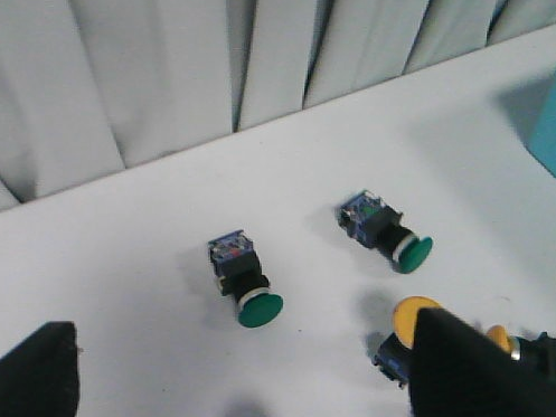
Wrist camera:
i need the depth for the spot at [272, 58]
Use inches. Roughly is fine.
19
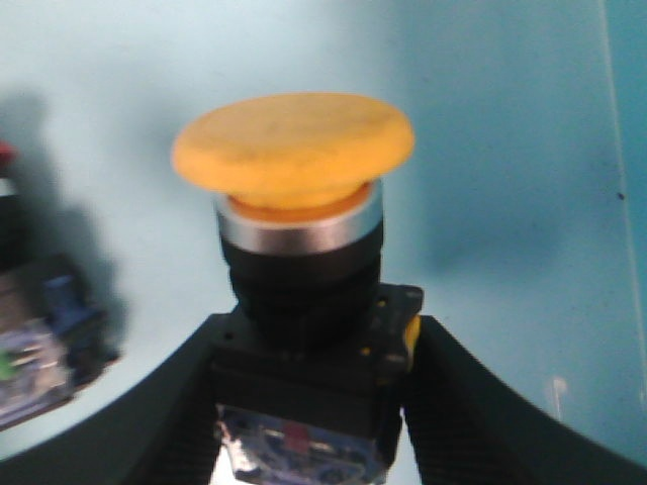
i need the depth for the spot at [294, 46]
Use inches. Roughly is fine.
6
